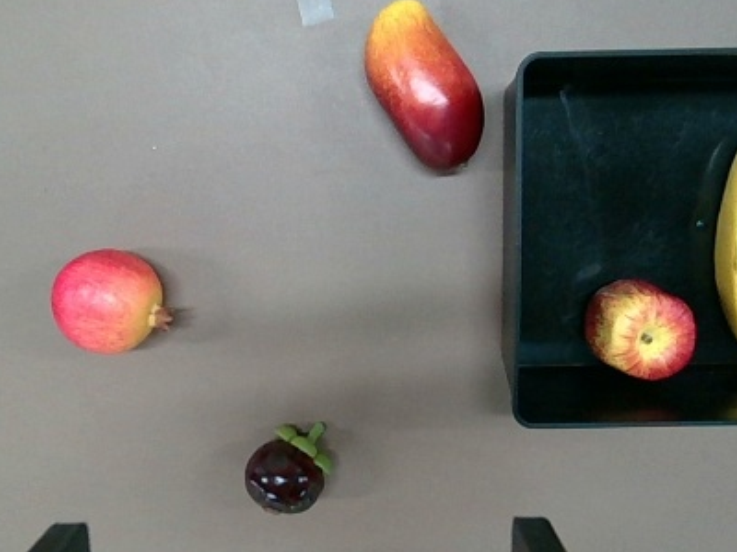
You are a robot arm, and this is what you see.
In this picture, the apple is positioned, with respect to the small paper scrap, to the right.
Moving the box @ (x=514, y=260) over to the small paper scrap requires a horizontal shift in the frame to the left.
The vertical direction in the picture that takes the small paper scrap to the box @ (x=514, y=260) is down.
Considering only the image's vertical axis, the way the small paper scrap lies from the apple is up.
